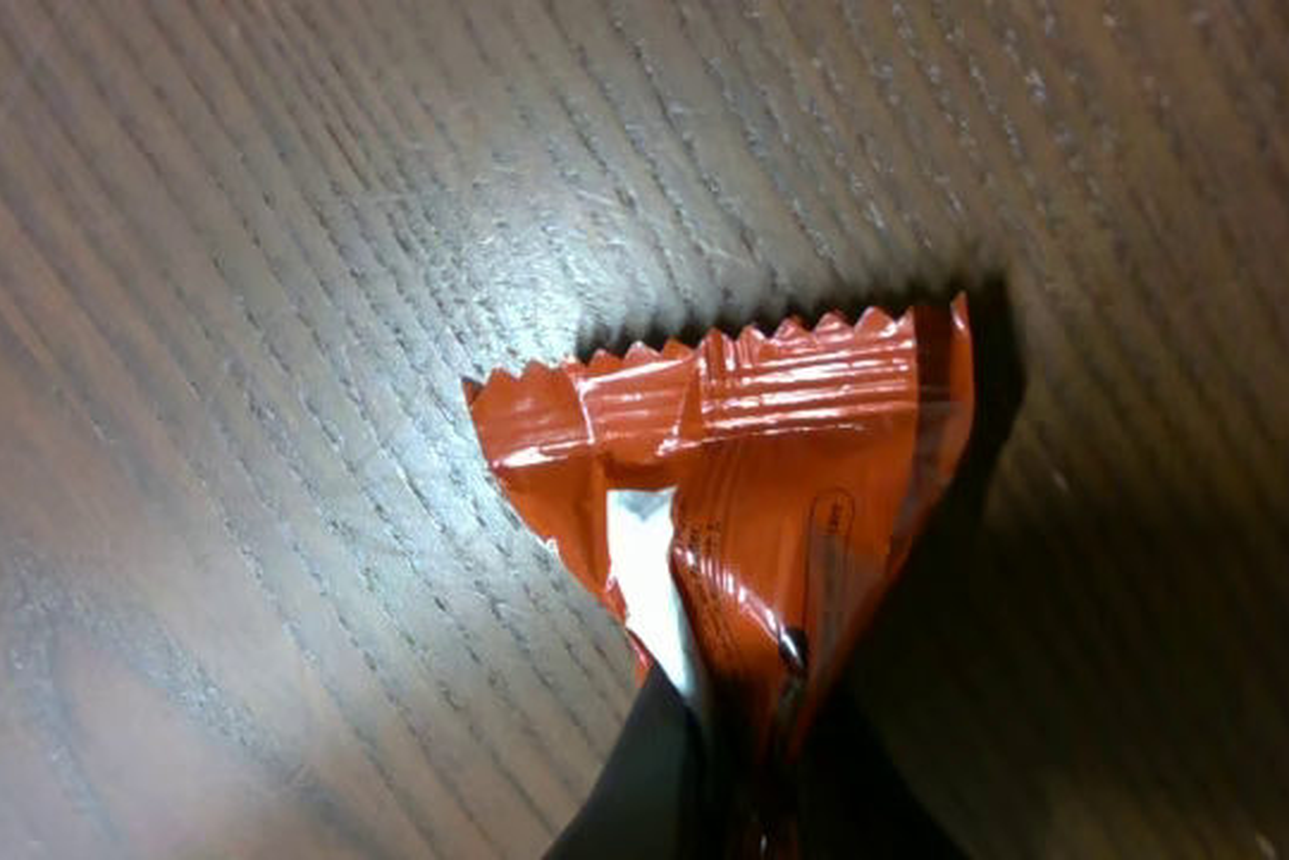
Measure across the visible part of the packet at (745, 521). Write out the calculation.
Real size ≈ 4.3 cm
Edge pixels: (713, 332), (789, 781)
Apparent size = √((789 − 713)² + (781 − 332)²) = 455 px
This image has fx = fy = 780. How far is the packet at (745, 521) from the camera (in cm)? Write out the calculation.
Depth = focal length × real size / apparent size = 780 × 4.3 / 455 = 7.4 cm
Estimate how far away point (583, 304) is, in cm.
8.7
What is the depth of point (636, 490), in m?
0.081
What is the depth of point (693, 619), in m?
0.077
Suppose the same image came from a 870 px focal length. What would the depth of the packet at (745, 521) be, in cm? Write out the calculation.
Depth = focal length × real size / apparent size = 870 × 4.3 / 455 = 8.2 cm
